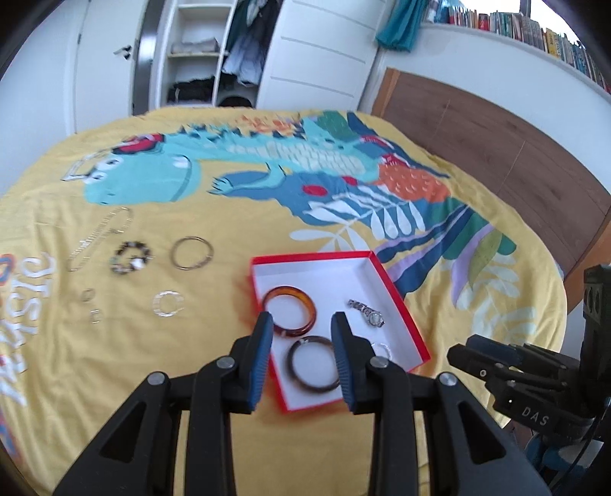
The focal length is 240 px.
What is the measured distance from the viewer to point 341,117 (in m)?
0.97

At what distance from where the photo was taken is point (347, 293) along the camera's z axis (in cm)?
35.9

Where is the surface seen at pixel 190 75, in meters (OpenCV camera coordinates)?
(-0.821, -1.331, 1.184)

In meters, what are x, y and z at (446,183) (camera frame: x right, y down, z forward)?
(0.449, -0.230, 0.603)

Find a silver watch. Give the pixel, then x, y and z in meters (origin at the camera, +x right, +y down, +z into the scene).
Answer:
(366, 311), at (0.098, 0.082, 0.340)

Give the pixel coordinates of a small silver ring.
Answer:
(382, 346)

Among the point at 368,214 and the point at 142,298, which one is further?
the point at 368,214

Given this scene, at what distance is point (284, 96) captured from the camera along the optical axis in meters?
1.28

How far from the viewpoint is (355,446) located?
19.6cm

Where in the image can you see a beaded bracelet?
(118, 263)

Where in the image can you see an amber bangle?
[290,290]

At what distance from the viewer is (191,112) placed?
0.84m

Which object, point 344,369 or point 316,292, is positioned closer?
point 344,369

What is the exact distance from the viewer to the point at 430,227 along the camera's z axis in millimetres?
536

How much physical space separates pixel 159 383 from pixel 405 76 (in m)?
1.60

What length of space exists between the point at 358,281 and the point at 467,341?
8.83 inches

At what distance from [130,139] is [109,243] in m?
0.56

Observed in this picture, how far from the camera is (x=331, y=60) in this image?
3.780ft

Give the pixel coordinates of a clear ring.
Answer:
(156, 305)

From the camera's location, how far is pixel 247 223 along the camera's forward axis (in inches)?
16.29

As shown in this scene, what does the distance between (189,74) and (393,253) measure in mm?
1826

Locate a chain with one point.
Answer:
[99,236]

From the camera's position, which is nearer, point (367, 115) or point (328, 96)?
point (367, 115)
